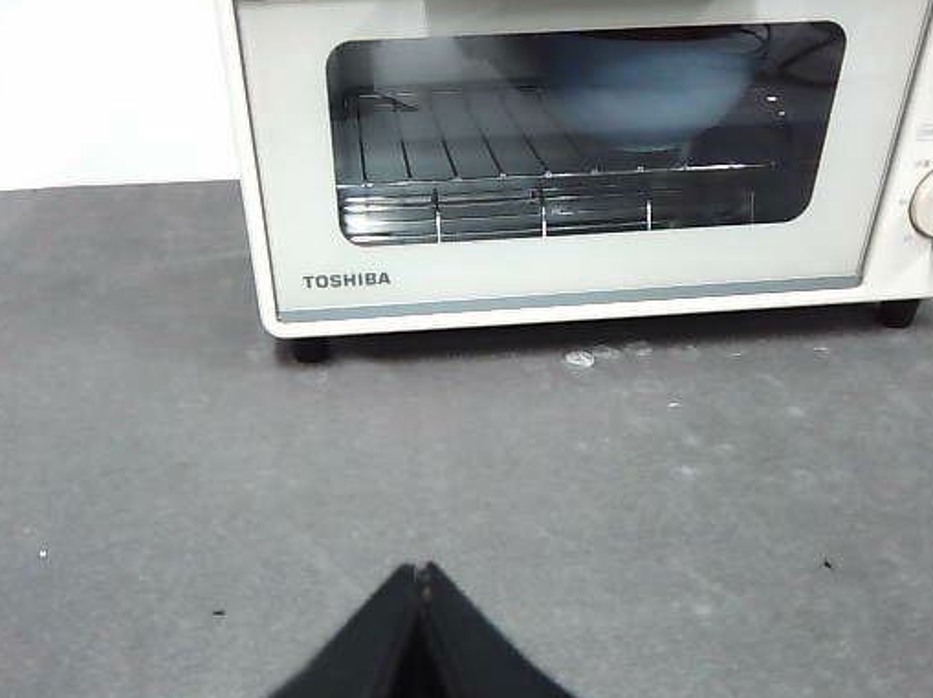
1. If I add a logo on one half, which half keeps it off the blue bowl at (646, 92), right or left?
left
2. Would pulling the blue bowl at (646, 92) to the left bring it closer to the centre of the photo?
yes
